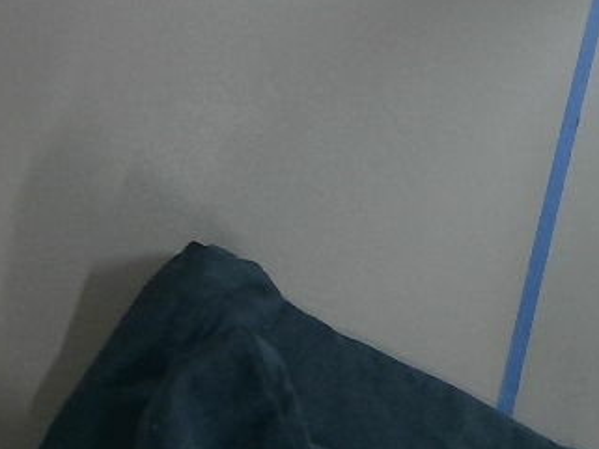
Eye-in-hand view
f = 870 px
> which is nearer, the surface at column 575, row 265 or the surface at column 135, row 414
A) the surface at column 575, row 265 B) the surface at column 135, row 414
B)
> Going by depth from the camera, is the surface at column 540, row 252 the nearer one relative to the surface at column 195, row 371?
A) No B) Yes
A)
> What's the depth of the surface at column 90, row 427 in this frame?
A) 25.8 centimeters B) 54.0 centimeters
A)
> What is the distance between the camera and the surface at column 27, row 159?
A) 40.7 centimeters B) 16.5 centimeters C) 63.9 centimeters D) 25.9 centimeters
D)
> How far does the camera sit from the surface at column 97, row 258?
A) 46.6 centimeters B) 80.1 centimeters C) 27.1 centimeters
C)
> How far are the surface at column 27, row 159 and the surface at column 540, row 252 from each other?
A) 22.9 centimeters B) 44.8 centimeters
A)
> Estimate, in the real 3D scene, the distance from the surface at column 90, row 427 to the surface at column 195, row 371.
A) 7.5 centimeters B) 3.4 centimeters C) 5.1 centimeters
B)
